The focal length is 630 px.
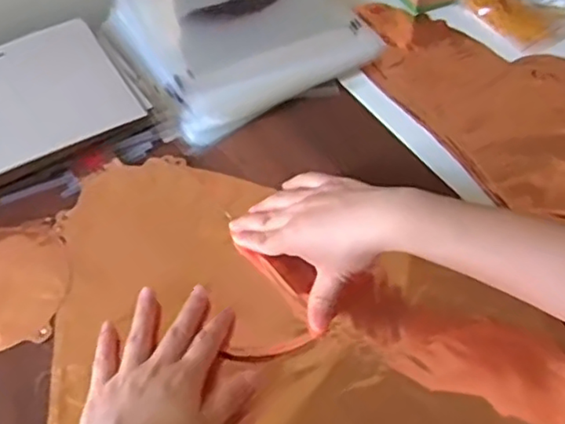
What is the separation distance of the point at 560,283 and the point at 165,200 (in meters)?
0.327

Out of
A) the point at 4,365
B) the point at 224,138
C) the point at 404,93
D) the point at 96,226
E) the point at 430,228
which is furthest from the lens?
the point at 404,93

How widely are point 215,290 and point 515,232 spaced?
243mm

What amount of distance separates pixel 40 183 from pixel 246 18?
285 mm

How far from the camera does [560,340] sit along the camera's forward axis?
0.477 metres

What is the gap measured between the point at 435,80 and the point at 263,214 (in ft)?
0.930

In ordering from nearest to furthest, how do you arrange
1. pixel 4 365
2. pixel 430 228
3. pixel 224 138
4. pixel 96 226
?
pixel 430 228
pixel 4 365
pixel 96 226
pixel 224 138

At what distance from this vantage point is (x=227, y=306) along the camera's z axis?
1.665ft

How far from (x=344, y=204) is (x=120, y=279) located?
19.6 cm

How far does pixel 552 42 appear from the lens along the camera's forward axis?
71.3 centimetres

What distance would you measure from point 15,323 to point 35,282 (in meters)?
0.038

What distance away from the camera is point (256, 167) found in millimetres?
598

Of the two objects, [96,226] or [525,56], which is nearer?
[96,226]

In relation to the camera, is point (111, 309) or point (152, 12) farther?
point (152, 12)

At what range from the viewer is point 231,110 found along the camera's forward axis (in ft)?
1.985

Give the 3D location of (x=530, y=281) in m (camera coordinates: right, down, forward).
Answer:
(0.161, 0.045, 0.398)

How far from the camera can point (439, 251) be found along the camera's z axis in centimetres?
42.3

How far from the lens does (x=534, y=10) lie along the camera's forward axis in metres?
0.722

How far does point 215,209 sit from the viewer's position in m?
0.555

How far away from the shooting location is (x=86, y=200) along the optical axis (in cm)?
55.7

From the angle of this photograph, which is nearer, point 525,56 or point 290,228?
point 290,228

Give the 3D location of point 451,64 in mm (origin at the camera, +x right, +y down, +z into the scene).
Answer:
(191, -166, 688)

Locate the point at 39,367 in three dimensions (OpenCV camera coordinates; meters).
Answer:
(-0.175, 0.112, 0.479)
